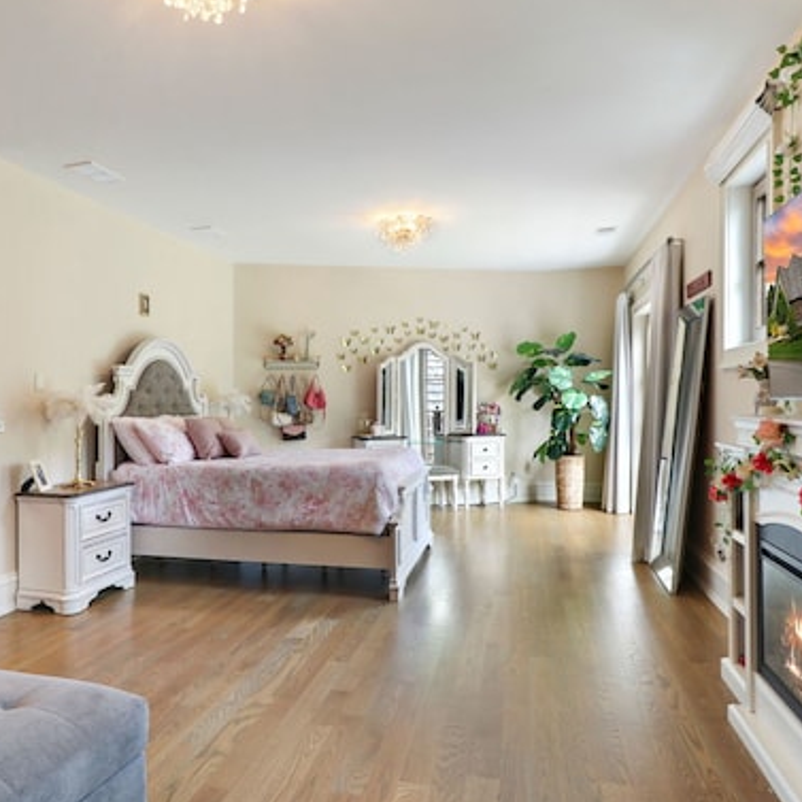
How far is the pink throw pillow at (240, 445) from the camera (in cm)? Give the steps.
Edges: (221, 445), (259, 445)
Actual size ≈ 30.5 cm
Apparent size = 259 - 221 = 38 px
Focal length ≈ 670 px
Depth = focal length × actual size / apparent size = 670 × 30.5 / 38 = 537.8 cm
